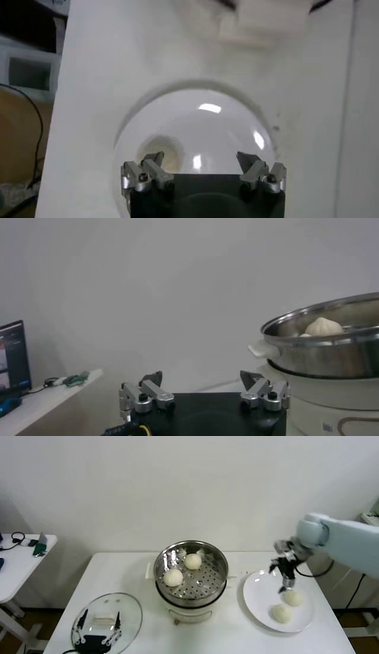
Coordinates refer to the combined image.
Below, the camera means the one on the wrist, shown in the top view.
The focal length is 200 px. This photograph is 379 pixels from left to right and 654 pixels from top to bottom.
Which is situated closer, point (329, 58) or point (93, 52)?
point (93, 52)

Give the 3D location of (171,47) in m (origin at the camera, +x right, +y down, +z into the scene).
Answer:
(-0.042, -0.128, 0.392)

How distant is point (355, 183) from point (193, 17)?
499 millimetres

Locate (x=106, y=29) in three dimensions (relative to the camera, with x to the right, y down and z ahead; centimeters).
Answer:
(-16.7, -15.9, 38.1)

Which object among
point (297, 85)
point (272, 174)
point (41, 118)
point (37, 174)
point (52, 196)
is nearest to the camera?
point (272, 174)

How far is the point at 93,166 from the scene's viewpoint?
371 mm

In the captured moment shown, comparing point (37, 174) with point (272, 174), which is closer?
point (272, 174)

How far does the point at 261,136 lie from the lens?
39.0 centimetres

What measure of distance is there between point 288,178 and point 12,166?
4.011 feet

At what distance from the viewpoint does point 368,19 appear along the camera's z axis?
0.435 m

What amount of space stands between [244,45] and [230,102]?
0.417 ft

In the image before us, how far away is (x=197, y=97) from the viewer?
0.375 metres

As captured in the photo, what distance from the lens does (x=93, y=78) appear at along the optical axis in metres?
0.376

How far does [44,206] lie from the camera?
0.360 m

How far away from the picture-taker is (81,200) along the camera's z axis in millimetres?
367

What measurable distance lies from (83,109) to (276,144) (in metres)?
0.394

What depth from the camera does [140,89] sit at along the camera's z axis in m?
0.384

